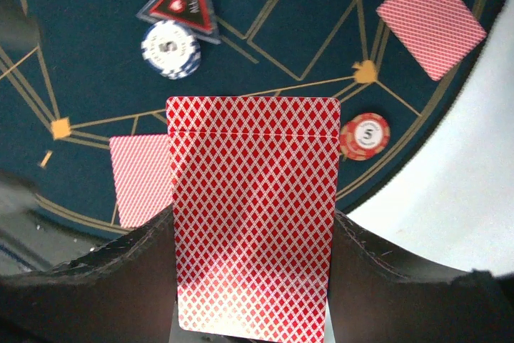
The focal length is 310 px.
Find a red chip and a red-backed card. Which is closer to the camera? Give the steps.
Red chip: at (366, 132), depth ≈ 29.0 cm
Red-backed card: at (255, 148), depth ≈ 11.1 cm
Depths: 11.1 < 29.0
Closer: red-backed card
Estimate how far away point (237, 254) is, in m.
0.121
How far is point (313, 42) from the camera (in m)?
0.281
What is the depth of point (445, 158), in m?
0.313
